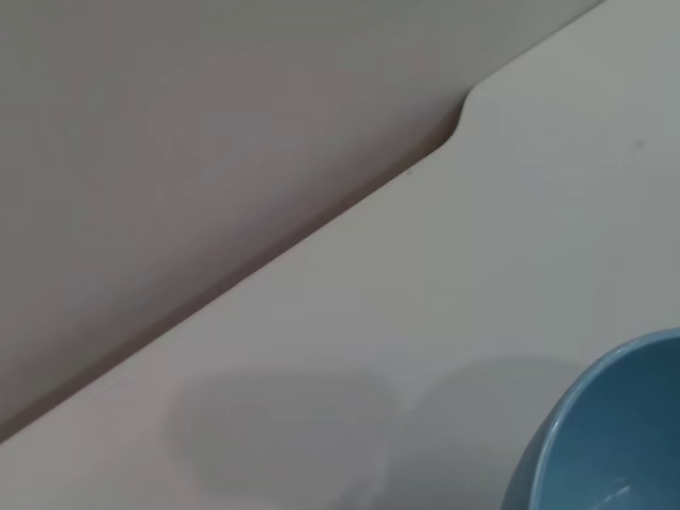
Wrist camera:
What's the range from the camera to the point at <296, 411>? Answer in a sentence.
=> Seen from the camera, the point at <296, 411> lies at a depth of 301 mm.
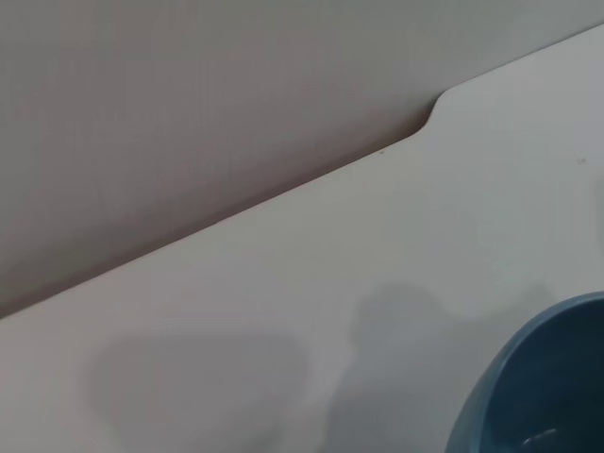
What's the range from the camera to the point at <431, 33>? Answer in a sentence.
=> Seen from the camera, the point at <431, 33> lies at a depth of 359 mm.
